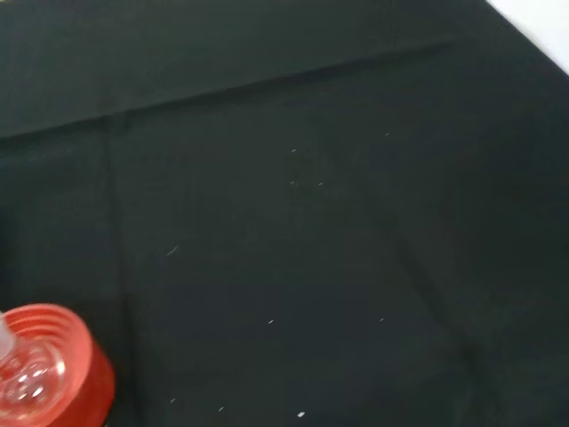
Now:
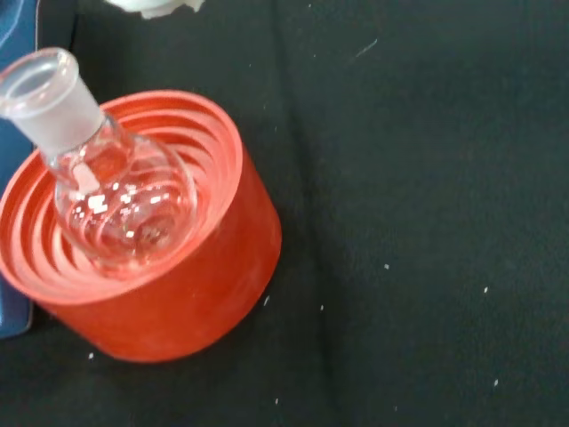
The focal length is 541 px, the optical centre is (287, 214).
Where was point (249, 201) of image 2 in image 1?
[94, 374]
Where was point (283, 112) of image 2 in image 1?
[117, 297]
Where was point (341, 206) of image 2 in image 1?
[151, 363]
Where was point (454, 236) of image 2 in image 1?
[212, 379]
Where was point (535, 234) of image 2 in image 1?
[251, 375]
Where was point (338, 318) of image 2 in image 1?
out of view
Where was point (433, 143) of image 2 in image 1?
[205, 320]
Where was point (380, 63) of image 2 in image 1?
[178, 263]
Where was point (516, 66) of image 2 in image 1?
[253, 270]
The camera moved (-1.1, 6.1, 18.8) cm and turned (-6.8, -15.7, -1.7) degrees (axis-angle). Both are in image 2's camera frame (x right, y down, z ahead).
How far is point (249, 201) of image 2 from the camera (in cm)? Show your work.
Match in image 1: (94, 374)
Lens distortion: small
With the camera's turn undone = (94, 374) rotated by (6.8, 15.7, 1.7) degrees = (249, 296)
Parallax in y = 296 - 201 = 95 px
Pixels from centre = 296 - 214 = 82 px
Depth = (focal length * move down - pixels from centre * move ahead) / parallax = (541 * 6.1 - 82 * 18.8) / 95 = (3300.1 - 1541.6) / 95 = 1758.5 / 95 = 18.5 cm
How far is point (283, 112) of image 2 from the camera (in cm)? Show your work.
Match in image 1: (117, 297)
Lens distortion: small
With the camera's turn undone = (117, 297) rotated by (6.8, 15.7, 1.7) degrees = (270, 227)
Parallax in y = 227 - 112 = 115 px
Pixels from centre = 227 - 214 = 13 px
Depth = (focal length * move down - pixels from centre * move ahead) / parallax = (541 * 6.1 - 13 * 18.8) / 115 = (3300.1 - 244.4) / 115 = 3055.7 / 115 = 26.6 cm
